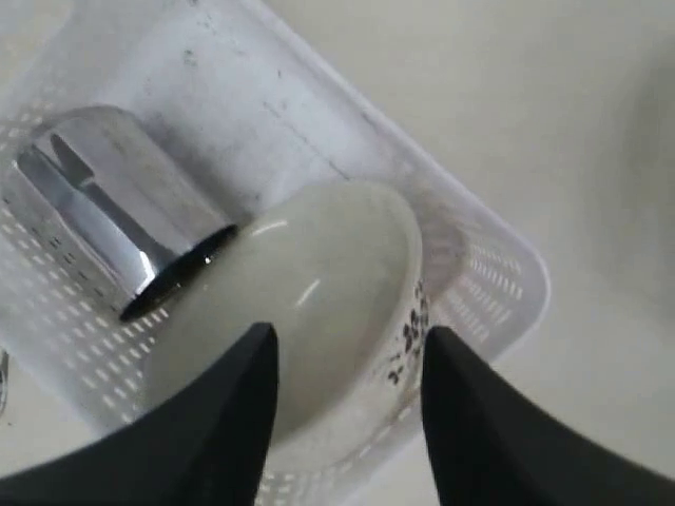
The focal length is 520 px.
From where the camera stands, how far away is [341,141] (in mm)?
253

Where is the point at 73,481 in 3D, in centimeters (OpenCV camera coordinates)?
(-2.8, 2.7, 5.6)

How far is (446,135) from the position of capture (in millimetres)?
247

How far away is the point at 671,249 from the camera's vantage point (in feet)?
0.775

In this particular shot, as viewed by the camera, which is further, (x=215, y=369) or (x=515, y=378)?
(x=515, y=378)

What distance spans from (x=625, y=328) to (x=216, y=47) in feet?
0.774

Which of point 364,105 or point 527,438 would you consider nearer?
point 527,438

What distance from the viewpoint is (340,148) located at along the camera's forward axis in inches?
9.95

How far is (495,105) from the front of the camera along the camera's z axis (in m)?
0.243

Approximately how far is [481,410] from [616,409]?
204 mm

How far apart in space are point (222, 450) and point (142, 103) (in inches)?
9.07

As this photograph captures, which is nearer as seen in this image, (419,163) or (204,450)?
(204,450)

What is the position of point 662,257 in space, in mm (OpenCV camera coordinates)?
(147, 11, 237)

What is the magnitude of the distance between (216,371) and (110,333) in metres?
0.212

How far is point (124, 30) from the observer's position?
0.264m

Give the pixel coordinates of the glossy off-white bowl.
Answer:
[316, 295]

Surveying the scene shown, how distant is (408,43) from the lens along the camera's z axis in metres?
0.247

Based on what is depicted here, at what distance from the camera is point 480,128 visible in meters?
0.244
